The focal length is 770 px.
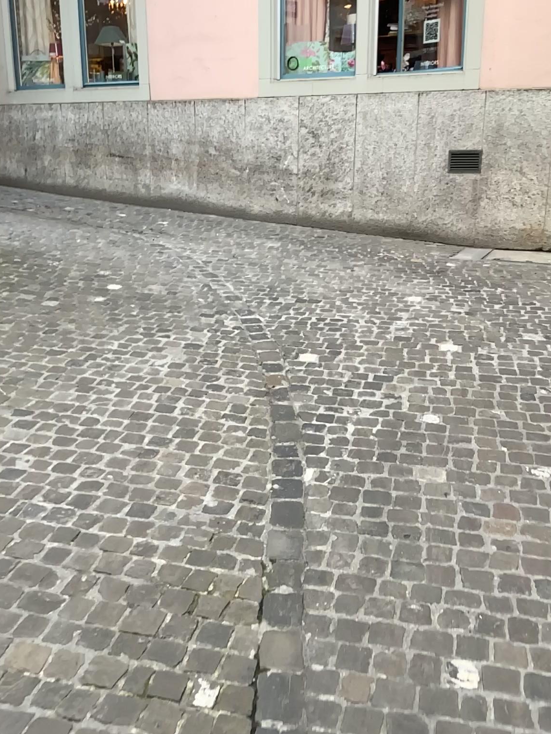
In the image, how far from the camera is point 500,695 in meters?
1.87

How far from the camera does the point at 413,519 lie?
2619 mm

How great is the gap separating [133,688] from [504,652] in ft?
3.13

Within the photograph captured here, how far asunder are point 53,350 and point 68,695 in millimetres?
2487

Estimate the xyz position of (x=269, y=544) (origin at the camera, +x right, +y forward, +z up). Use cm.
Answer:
(-2, 249, -58)

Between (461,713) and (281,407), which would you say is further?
(281,407)

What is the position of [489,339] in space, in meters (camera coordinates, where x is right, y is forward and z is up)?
(1.18, 4.23, 0.15)

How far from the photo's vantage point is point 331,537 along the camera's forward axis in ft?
8.31

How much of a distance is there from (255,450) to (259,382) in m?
0.70

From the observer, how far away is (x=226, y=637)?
208cm

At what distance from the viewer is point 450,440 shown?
316 cm

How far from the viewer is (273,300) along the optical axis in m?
4.91

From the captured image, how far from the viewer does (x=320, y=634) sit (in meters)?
2.10

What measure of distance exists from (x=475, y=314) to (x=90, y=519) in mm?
2852

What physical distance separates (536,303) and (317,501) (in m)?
2.67

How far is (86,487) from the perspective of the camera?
9.20 feet

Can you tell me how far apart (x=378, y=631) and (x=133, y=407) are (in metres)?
1.72

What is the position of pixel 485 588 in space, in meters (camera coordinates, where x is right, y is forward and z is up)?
(0.62, 2.26, -0.65)

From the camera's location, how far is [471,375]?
3788 mm
